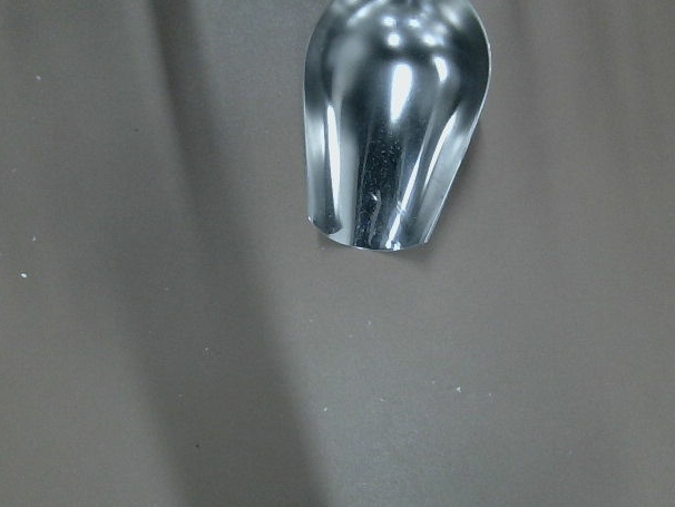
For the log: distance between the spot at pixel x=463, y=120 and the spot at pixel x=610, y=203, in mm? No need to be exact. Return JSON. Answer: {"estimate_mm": 106}
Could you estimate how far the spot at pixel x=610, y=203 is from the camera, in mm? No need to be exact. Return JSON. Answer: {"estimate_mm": 302}
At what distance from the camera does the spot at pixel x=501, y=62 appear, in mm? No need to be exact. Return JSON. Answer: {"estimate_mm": 297}
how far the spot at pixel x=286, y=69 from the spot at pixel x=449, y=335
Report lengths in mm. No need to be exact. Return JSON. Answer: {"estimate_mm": 186}
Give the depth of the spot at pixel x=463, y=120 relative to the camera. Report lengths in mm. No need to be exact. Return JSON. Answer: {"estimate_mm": 275}
